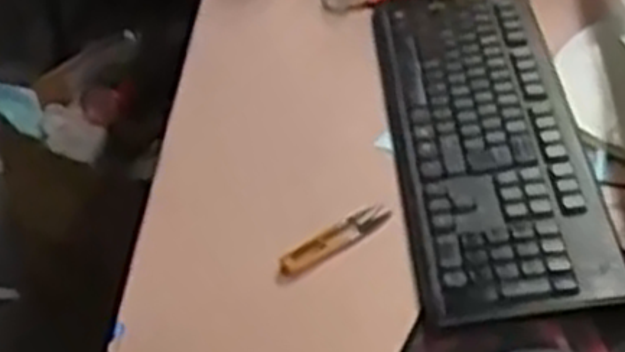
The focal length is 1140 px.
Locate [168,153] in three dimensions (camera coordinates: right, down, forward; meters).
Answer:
(-0.119, -0.019, 0.949)

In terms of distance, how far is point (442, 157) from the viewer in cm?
92.8

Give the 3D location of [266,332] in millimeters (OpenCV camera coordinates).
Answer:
(-34, 116, 843)

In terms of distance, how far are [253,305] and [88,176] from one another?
0.847m

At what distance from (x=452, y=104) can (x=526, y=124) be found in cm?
7.1

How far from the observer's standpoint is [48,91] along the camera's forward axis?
65.00 inches

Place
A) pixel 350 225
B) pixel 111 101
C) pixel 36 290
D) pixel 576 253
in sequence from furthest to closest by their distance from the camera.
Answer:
pixel 36 290 → pixel 111 101 → pixel 350 225 → pixel 576 253

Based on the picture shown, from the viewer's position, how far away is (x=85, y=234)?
1.697m

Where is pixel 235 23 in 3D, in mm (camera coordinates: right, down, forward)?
(-74, -147, 1105)

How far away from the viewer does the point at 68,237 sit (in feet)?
5.649

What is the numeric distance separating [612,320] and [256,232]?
0.278 m

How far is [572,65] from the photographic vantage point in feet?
3.322

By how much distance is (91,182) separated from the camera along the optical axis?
1.648 metres

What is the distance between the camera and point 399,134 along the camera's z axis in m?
0.960

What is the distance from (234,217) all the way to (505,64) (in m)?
0.295

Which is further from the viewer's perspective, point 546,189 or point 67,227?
point 67,227

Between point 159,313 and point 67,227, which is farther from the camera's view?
point 67,227

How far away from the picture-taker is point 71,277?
1.737 m

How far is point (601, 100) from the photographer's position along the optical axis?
3.204 ft

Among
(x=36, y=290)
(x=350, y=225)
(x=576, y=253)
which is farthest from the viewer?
(x=36, y=290)

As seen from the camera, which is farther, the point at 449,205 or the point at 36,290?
the point at 36,290

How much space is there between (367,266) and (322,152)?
4.61 inches

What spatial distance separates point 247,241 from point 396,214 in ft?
0.406
